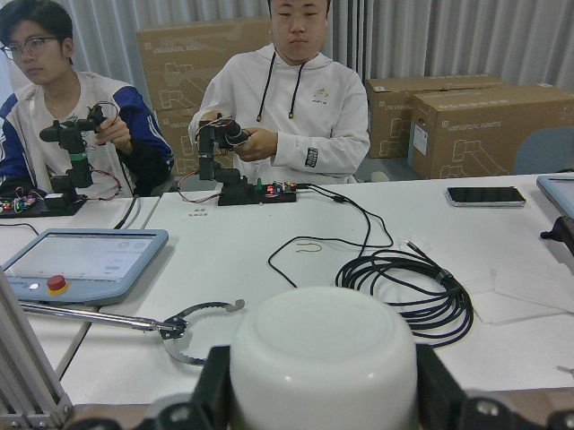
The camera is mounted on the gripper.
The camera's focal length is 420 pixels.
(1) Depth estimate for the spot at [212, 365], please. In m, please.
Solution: 0.138 metres
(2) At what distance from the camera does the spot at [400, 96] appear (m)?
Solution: 2.767 metres
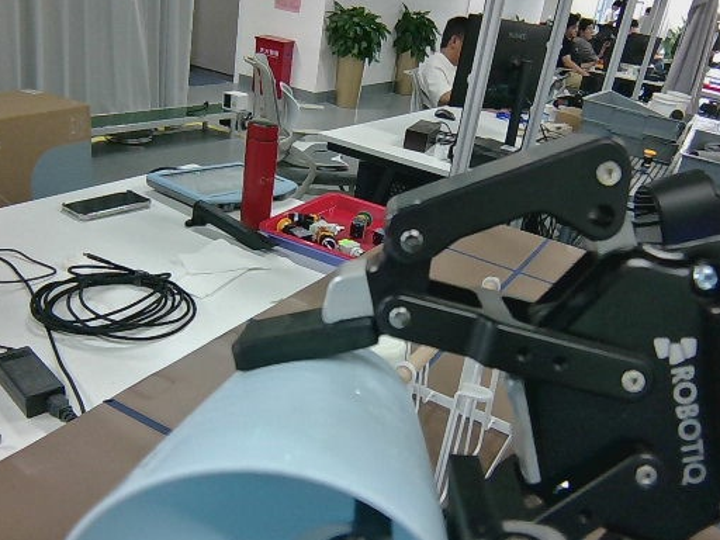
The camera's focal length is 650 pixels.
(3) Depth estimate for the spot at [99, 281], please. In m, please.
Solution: 1.061 metres
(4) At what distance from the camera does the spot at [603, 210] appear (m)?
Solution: 0.156 metres
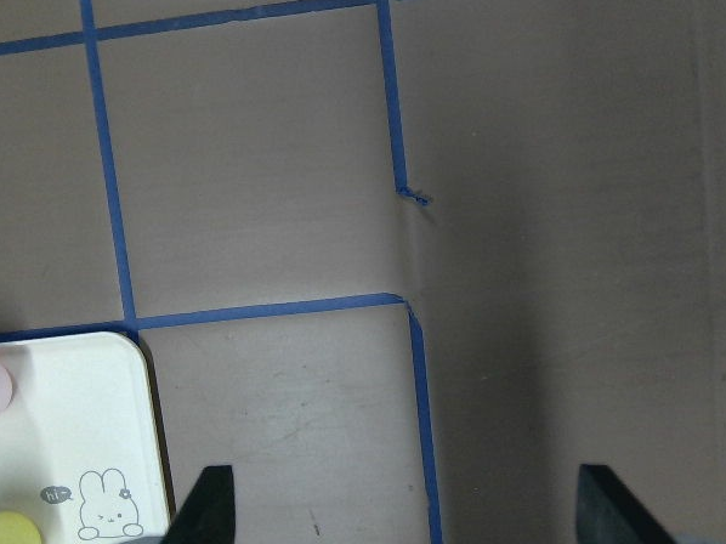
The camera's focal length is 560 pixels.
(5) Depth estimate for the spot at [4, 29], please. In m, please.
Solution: 0.466 metres
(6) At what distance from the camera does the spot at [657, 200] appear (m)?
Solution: 0.446 metres
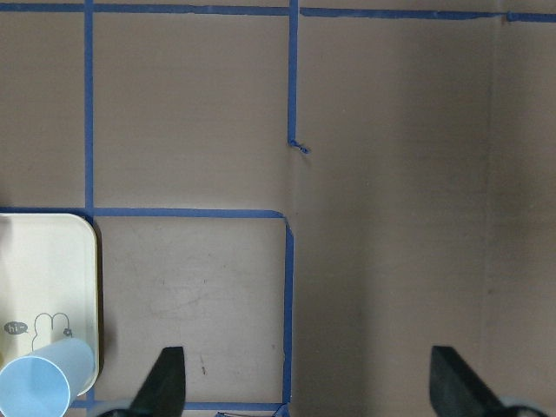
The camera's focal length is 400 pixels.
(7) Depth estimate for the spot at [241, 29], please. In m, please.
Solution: 0.474 metres
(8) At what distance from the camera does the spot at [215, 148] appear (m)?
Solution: 0.481 metres
